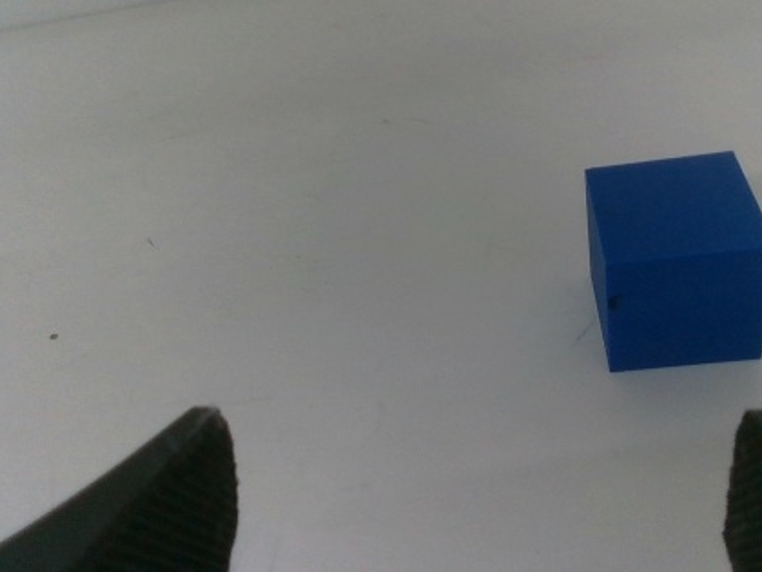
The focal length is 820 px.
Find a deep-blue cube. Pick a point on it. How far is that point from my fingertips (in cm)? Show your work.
Where the fingertips would meet: pixel (486, 463), depth ≈ 11.9 cm
Deep-blue cube: pixel (681, 235), depth ≈ 25.2 cm
Ahead = object depth - fingertip depth = 25.2 - 11.9 = 13.3 cm
Right of the fingertips ≈ 6.7 cm
Down from the fingertips ≈ -3.4 cm
Straight-line distance = √(ahead² + right² + down²) = √(13.3² + 6.7² + (-3.4)²) = 15.3 cm
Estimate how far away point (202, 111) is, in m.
0.473
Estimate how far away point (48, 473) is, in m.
0.286
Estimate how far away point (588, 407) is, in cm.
27.3
